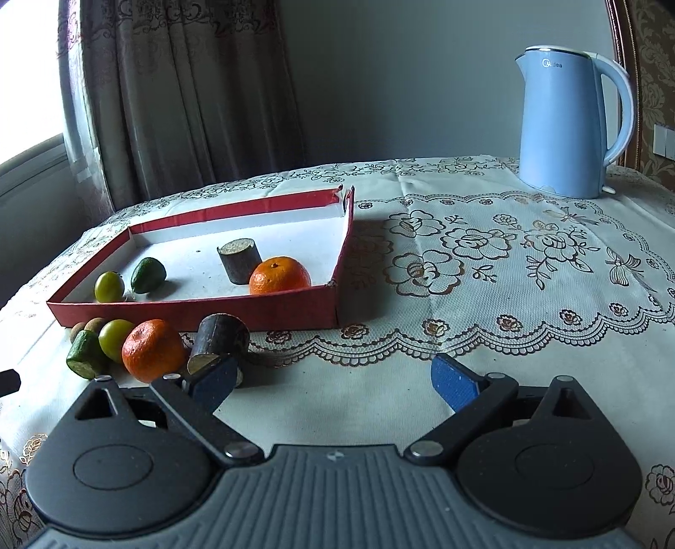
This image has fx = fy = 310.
| point [403, 126] z-depth | 102 centimetres |
| distance point [495, 205] to point [141, 142] | 82 centimetres |
| nearest pick (point [290, 260], point [495, 205]) | point [290, 260] |
| depth difference (point [141, 142] farther than point [122, 331]) | 47 centimetres |
